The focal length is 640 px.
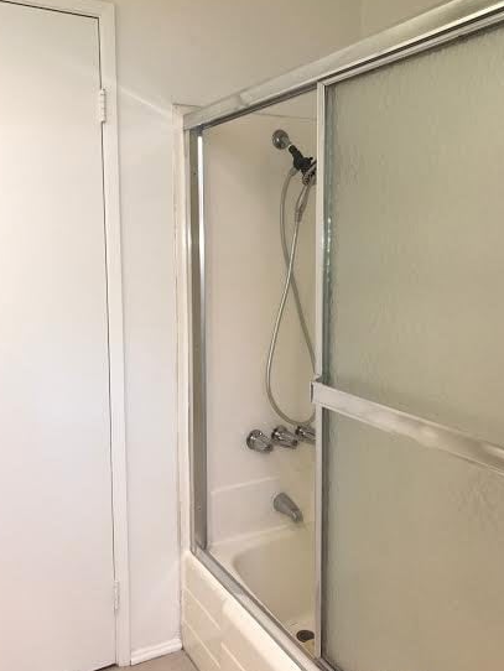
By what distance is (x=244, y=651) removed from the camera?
5.83ft

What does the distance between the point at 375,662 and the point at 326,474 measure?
1.42 ft

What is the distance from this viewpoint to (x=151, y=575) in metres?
2.19

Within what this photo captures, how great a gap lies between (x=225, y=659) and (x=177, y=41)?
1892 millimetres

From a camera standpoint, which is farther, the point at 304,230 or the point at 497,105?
the point at 304,230

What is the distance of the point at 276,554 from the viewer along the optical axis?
2312 mm

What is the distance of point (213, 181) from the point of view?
2151 millimetres

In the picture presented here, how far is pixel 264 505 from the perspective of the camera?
238 centimetres

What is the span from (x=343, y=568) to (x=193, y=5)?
1.73 m

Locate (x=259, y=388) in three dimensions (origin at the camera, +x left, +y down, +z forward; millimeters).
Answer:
(-27, 192, 2338)

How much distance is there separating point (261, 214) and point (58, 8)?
0.89 meters

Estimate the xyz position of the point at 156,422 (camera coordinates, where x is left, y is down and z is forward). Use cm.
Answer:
(32, 29, 214)

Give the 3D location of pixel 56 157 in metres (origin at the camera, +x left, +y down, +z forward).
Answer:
(0.58, -0.53, 1.88)

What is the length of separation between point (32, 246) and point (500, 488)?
1414mm

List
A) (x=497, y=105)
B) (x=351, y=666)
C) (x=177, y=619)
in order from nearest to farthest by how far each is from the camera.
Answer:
(x=497, y=105)
(x=351, y=666)
(x=177, y=619)

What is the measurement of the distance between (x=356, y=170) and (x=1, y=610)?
166 cm

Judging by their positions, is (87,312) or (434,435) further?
(87,312)

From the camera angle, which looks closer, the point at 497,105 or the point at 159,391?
the point at 497,105

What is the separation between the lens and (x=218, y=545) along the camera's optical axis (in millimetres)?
2261

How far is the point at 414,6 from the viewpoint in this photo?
2126 millimetres

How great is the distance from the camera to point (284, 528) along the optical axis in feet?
7.81

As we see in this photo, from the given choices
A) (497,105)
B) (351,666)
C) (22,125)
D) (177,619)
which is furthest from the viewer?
(177,619)

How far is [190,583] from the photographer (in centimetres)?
219
